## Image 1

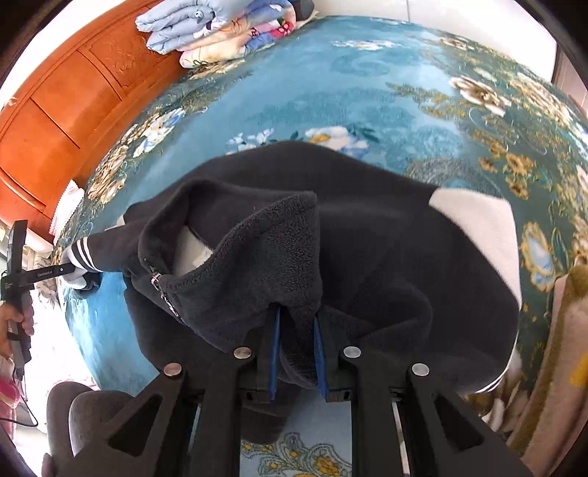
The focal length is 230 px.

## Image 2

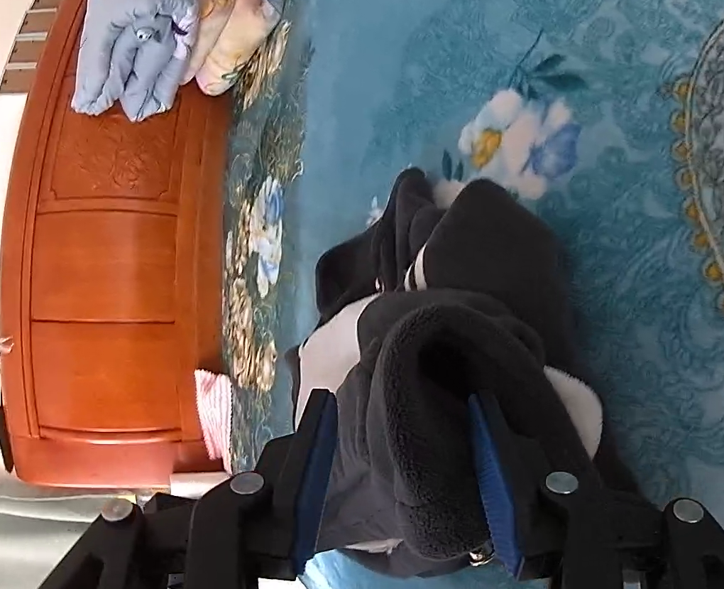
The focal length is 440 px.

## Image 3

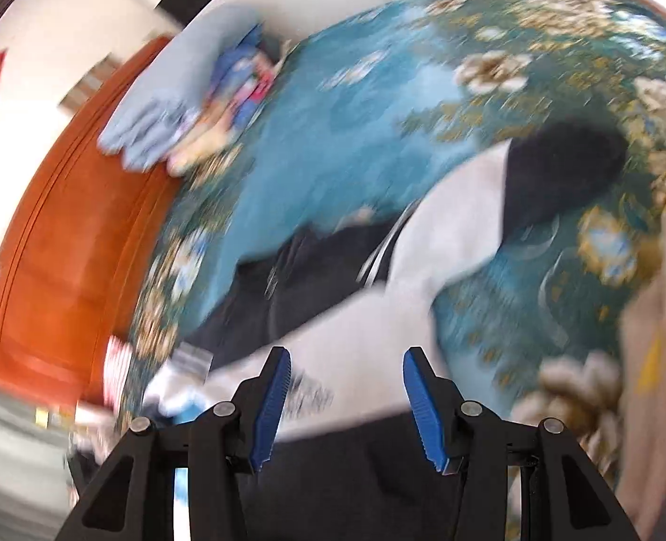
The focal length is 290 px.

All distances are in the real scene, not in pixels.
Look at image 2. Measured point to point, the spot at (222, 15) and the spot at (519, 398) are 87 cm apart.
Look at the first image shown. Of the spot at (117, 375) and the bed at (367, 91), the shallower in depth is the spot at (117, 375).
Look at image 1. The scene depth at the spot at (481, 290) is 12 cm.
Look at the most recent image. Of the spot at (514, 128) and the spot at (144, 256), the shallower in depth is the spot at (514, 128).
